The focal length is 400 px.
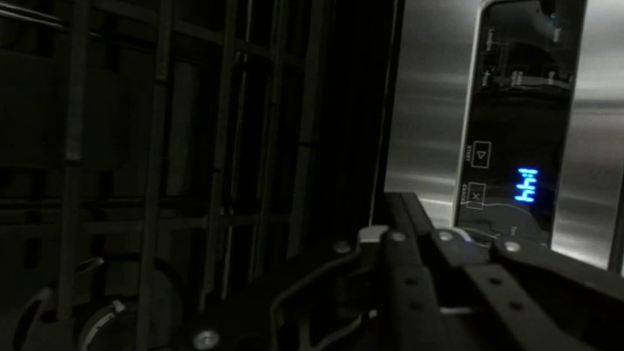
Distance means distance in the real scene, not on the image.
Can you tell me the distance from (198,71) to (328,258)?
10.15 inches

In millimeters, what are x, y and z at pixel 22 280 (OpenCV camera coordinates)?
(-195, 71, 281)

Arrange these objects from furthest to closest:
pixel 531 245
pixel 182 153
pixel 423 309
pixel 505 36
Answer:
pixel 182 153 → pixel 505 36 → pixel 531 245 → pixel 423 309

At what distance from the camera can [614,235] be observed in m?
0.244

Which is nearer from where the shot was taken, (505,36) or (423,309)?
(423,309)

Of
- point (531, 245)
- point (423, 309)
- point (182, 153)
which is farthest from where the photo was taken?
point (182, 153)

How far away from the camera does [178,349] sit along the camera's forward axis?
0.082 metres

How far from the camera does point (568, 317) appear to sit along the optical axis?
0.103 metres

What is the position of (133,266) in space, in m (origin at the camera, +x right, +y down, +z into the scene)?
(-0.139, 0.071, 0.322)

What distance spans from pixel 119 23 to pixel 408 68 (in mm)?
216

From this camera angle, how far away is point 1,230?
0.806 ft

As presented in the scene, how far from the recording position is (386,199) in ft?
0.518

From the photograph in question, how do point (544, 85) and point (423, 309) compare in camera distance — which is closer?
point (423, 309)

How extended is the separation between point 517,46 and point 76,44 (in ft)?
0.949

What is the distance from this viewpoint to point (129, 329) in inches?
12.89

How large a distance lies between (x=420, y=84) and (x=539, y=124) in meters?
0.093

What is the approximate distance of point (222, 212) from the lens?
1.133 feet

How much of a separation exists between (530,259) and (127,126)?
29.5 centimetres

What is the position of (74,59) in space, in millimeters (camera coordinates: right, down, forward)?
(-143, -70, 249)

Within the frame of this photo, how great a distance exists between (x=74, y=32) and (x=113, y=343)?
23.0cm

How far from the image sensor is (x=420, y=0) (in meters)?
0.320

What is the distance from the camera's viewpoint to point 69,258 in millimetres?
261

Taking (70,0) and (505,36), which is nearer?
(70,0)
